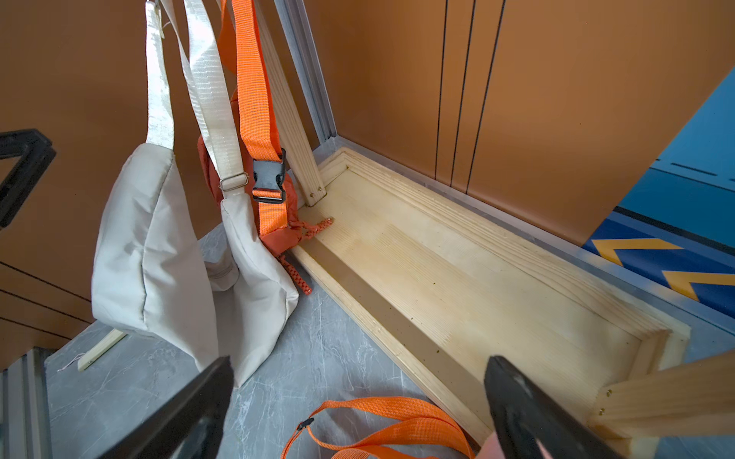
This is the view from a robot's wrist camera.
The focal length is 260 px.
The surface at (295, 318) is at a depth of 0.417 m.
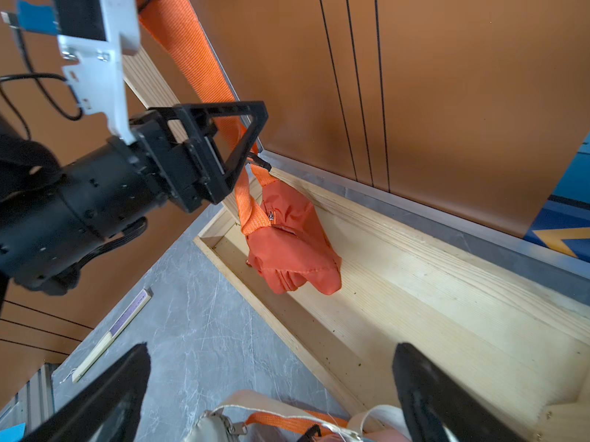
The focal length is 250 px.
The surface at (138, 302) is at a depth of 0.531 m.
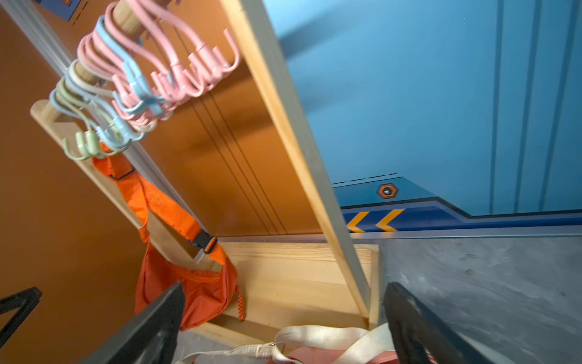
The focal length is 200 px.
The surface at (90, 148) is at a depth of 0.348 m.
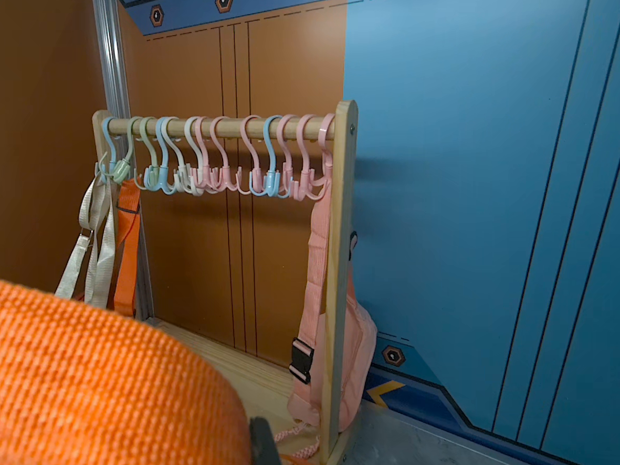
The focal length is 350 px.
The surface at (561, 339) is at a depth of 0.664 m.
